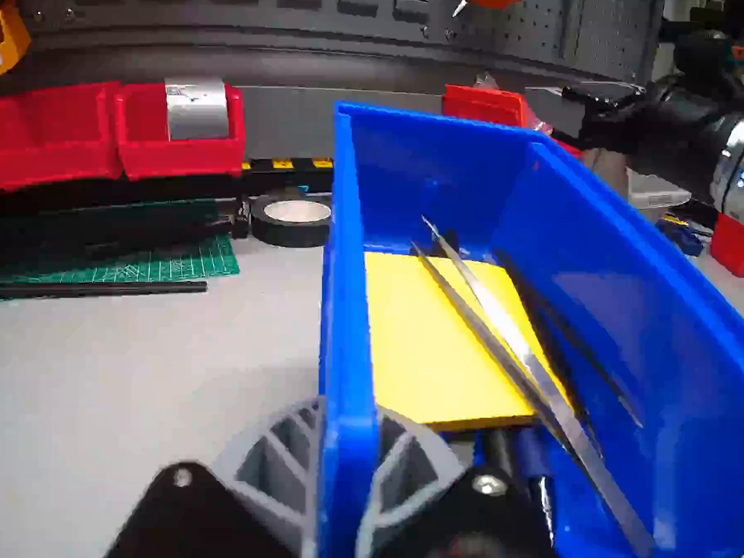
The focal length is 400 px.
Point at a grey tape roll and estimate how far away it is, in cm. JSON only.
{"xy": [195, 102], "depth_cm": 32.1}
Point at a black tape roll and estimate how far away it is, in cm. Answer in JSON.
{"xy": [288, 220], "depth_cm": 46.5}
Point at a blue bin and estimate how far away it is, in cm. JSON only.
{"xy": [391, 154], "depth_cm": 20.2}
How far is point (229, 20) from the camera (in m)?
0.42
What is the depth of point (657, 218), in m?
0.49
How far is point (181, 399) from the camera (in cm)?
23.6
